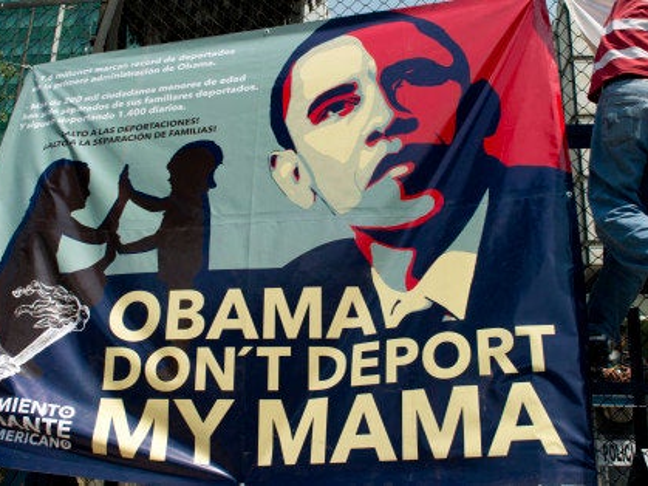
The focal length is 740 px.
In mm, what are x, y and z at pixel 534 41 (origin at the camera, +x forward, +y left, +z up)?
(3212, -924, 887)

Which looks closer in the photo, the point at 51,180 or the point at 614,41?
the point at 614,41

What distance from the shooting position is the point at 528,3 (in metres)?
3.29

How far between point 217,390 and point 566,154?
5.58 feet

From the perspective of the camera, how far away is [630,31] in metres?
2.91

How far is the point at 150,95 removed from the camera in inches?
144

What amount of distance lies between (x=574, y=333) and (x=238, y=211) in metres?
1.50

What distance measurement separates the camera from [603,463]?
4.51 meters

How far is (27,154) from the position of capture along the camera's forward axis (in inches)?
147

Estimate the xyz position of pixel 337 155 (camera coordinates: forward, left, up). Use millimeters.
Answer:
(3230, -62, 380)

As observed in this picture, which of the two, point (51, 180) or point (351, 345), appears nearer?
point (351, 345)

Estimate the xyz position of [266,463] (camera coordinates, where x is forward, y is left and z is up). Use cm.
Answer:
(283, 22, -84)

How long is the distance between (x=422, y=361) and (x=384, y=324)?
0.70 ft

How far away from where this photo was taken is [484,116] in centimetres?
309

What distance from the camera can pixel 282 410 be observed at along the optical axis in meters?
2.89

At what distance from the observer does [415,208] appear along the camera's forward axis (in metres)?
3.02

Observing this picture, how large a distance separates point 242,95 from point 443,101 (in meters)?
0.96

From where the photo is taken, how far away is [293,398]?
114 inches

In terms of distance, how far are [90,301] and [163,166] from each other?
0.69 m

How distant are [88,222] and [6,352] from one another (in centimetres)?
66
